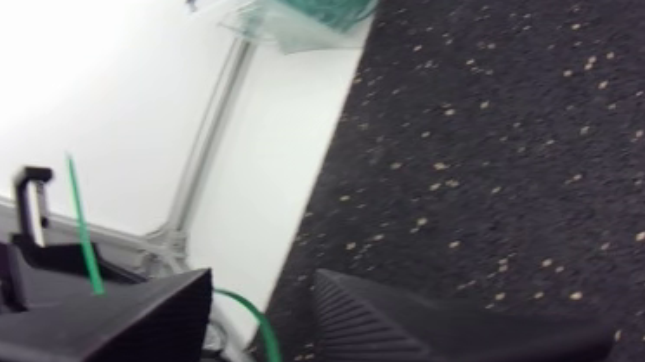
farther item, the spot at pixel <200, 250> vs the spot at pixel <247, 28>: the spot at pixel <200, 250>
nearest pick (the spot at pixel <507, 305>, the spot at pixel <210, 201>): the spot at pixel <507, 305>
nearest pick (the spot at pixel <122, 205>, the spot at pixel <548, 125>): the spot at pixel <548, 125>
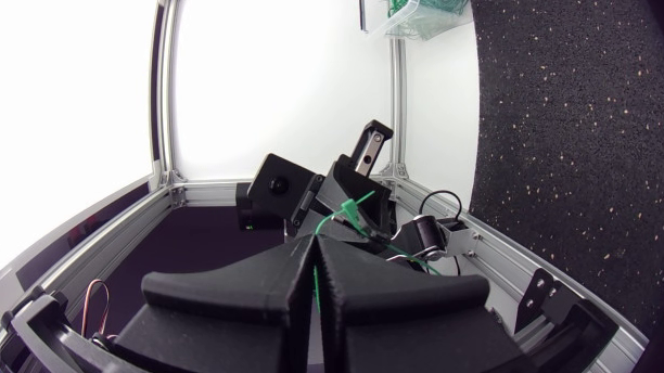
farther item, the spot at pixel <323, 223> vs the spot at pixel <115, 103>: the spot at pixel <115, 103>
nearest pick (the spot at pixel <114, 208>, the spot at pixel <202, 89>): the spot at pixel <114, 208>
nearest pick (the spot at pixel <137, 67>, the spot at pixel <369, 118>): the spot at pixel <137, 67>
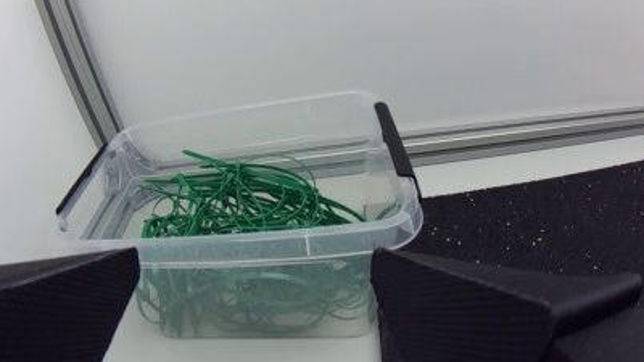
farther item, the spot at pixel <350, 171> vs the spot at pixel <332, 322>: the spot at pixel <350, 171>
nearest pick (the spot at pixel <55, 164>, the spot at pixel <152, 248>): the spot at pixel <152, 248>
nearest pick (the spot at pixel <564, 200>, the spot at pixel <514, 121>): the spot at pixel <564, 200>
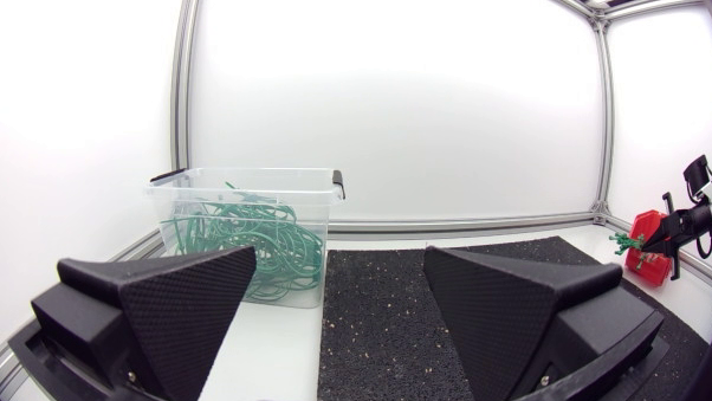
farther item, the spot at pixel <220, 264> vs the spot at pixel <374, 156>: the spot at pixel <374, 156>
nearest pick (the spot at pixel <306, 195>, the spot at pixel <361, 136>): the spot at pixel <306, 195>
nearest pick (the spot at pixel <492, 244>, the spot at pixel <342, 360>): the spot at pixel <342, 360>
